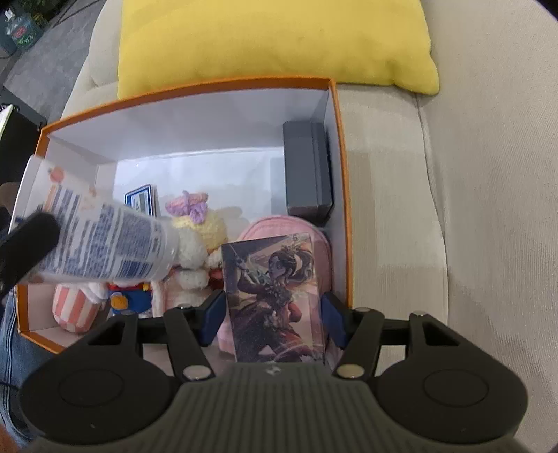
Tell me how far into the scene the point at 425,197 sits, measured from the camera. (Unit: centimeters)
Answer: Looks like 27.9 cm.
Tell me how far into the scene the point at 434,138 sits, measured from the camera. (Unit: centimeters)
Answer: Looks like 27.4 cm.
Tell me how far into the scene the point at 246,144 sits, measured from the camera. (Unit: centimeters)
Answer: Looks like 27.3 cm.
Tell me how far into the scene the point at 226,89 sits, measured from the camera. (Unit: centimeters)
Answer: Looks like 17.9 cm.
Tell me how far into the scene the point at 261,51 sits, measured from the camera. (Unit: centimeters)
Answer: Looks like 22.7 cm.
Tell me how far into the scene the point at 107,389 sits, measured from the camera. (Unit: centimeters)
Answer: Looks like 4.3 cm.
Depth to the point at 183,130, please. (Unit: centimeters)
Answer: That's 23.5 cm.
